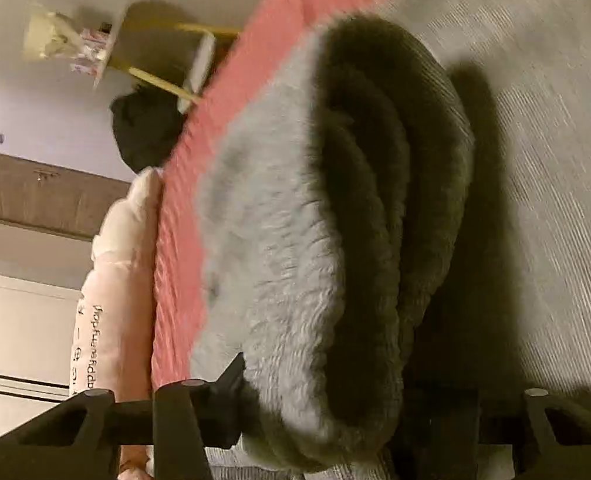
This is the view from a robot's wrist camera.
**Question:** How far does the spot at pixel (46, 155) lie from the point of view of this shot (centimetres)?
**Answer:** The spot at pixel (46, 155) lies at roughly 264 centimetres from the camera.

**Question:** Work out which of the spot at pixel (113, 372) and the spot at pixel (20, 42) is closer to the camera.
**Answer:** Checking the spot at pixel (113, 372) against the spot at pixel (20, 42), the one with less depth is the spot at pixel (113, 372).

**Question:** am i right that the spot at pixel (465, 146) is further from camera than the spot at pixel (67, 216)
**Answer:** no

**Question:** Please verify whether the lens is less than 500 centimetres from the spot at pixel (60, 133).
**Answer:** yes

